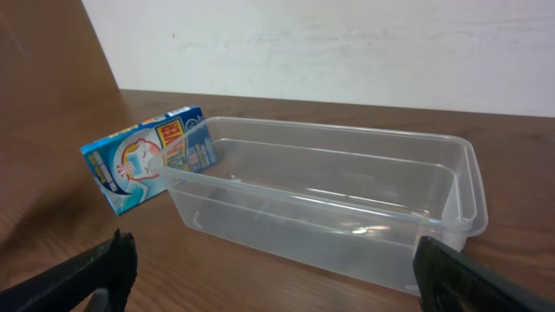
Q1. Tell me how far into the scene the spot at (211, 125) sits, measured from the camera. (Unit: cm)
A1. The z-distance from the camera to the spot at (211, 125) is 38.8cm.

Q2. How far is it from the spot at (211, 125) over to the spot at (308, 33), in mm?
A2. Between the spot at (211, 125) and the spot at (308, 33), the distance is 345mm.

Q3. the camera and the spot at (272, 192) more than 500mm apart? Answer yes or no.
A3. No.

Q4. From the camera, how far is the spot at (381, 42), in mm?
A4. The camera sees the spot at (381, 42) at a depth of 548mm.

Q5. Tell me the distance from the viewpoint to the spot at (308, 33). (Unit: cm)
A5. The spot at (308, 33) sits 60.1cm from the camera.

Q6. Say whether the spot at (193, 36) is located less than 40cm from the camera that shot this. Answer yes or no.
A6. No.

